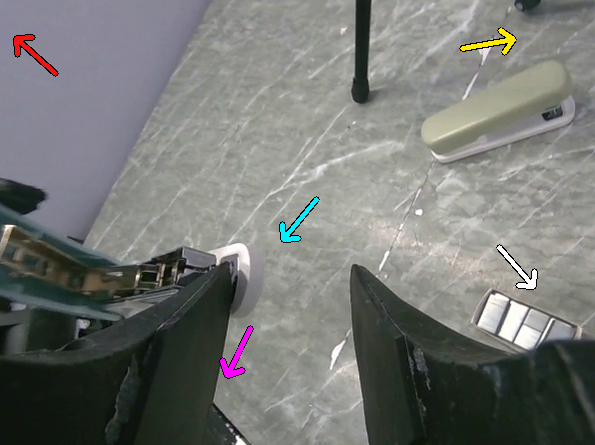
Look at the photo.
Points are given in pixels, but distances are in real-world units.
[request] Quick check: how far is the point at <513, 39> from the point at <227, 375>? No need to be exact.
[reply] roughly 41 cm
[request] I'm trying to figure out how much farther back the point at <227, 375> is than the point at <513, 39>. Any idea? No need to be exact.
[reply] roughly 6 cm
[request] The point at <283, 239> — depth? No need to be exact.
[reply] roughly 41 cm
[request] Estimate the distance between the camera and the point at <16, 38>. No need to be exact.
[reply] roughly 54 cm
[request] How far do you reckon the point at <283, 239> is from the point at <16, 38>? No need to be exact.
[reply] roughly 48 cm
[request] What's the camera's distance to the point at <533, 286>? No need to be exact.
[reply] roughly 27 cm
